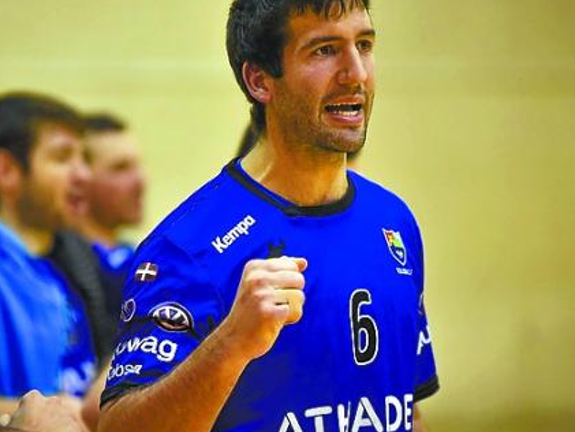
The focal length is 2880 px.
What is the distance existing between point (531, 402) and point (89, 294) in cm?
496

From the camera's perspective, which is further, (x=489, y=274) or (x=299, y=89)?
(x=489, y=274)

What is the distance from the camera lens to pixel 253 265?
5664 millimetres

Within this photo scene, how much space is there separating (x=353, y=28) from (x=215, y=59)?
954 centimetres

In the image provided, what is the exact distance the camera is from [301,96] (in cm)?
638

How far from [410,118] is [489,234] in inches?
36.4

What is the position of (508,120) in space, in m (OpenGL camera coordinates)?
(1.24, 0.53, -16.18)

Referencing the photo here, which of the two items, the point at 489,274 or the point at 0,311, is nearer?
the point at 0,311

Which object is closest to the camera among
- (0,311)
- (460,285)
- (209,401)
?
(209,401)

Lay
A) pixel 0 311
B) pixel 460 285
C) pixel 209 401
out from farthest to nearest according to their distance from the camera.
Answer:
pixel 460 285 > pixel 0 311 > pixel 209 401

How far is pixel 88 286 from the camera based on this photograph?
11552 mm

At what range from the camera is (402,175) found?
1579 centimetres

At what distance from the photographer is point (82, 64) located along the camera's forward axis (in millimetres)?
15677

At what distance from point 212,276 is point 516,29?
1034 cm

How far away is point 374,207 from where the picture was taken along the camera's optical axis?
6867 millimetres

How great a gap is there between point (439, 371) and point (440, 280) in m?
0.61

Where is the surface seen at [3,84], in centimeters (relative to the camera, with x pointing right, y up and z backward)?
(-151, 70, -1530)

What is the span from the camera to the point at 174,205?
1597cm

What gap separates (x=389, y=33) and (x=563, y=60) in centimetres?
120

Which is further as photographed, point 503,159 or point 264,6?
point 503,159

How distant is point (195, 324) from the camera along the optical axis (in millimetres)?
5987

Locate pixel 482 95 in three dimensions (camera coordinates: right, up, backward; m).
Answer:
(1.09, 0.67, -16.03)

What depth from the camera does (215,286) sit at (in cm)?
607
